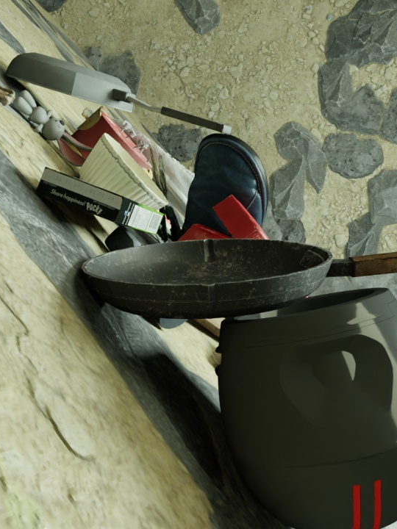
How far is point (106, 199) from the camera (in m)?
0.670
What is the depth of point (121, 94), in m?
0.901
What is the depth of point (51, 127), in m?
0.825
